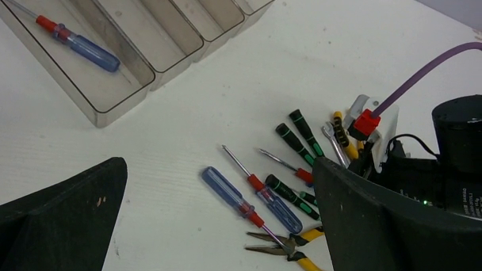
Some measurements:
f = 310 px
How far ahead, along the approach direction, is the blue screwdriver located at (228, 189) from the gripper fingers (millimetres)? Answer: 106 millimetres from the fingertips.
